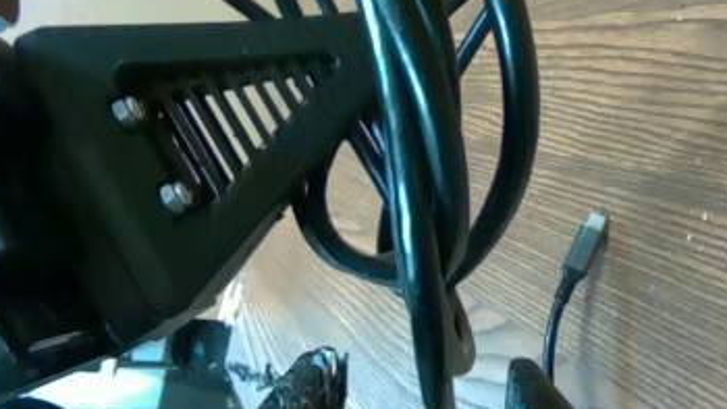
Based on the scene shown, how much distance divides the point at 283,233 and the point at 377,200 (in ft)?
0.85

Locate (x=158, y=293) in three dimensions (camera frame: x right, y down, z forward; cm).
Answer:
(-4.0, 1.7, 13.9)

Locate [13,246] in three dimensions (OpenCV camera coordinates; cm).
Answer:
(-5.6, 0.6, 11.5)

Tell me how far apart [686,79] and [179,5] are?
721 millimetres

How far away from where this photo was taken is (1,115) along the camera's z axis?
0.13m

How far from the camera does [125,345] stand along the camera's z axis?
0.14 meters

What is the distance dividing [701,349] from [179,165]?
20.0 cm

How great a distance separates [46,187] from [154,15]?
77.1 cm

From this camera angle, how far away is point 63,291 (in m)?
0.14

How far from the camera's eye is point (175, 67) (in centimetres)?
15.1

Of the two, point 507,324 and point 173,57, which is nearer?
point 173,57

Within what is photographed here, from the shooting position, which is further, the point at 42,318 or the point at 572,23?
the point at 572,23

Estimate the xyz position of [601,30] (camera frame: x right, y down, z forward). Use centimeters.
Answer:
(11.8, -8.7, 31.9)

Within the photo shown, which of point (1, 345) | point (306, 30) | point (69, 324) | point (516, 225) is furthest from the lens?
point (516, 225)

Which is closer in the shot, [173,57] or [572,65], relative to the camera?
[173,57]

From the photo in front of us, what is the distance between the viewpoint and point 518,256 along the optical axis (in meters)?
0.36

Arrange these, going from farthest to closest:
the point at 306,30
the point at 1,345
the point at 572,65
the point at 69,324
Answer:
the point at 572,65 > the point at 306,30 > the point at 69,324 > the point at 1,345

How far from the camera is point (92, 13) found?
2.708 ft

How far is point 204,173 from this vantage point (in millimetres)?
152

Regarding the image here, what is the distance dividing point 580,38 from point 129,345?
0.894 feet

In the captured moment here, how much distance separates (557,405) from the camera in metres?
0.08

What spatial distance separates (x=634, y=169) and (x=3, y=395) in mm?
249

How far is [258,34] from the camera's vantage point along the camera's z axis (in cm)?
15.6
